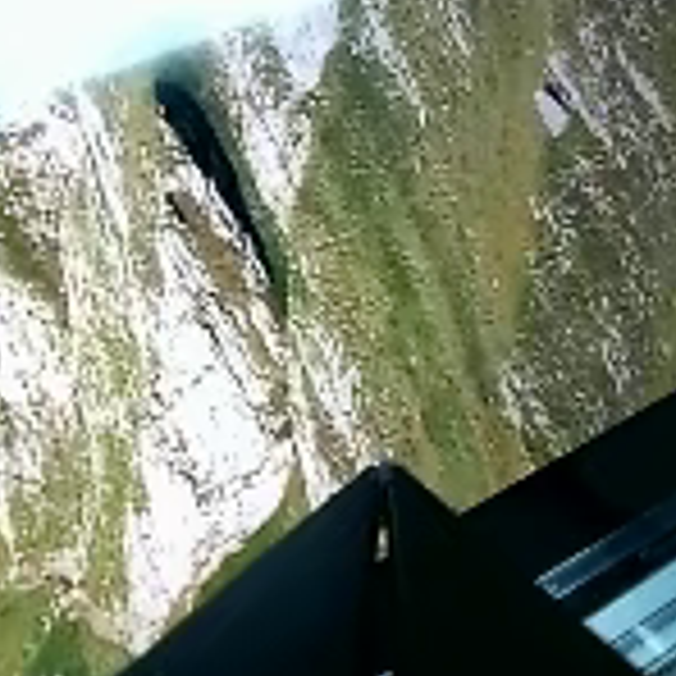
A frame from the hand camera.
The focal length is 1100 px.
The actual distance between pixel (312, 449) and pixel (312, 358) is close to 36 mm.
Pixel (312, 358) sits 432 mm from the camera.
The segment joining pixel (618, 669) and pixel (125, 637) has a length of 314 mm.
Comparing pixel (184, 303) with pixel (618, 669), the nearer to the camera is pixel (618, 669).
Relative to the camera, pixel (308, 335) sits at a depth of 434 mm.
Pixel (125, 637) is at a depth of 397 mm.
